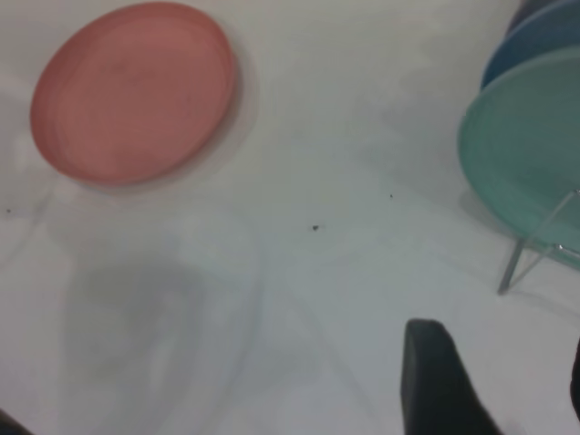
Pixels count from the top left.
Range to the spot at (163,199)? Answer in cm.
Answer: 47.9 centimetres.
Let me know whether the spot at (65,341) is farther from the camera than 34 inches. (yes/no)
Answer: No.
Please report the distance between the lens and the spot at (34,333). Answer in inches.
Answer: 17.8 inches.
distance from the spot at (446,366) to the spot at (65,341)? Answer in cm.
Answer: 40.6 centimetres.
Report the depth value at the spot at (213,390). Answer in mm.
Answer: 405 millimetres.
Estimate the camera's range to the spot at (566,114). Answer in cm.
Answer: 28.4 centimetres.
